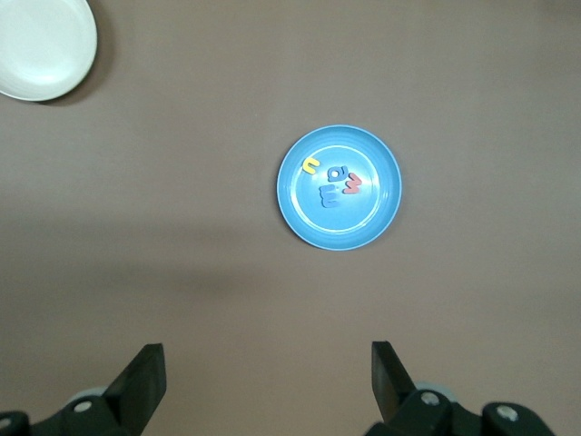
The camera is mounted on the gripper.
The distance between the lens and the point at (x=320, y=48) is 56.0 cm.
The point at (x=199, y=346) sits 59.2 cm from the camera.
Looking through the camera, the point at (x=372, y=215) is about 57.3 cm away.
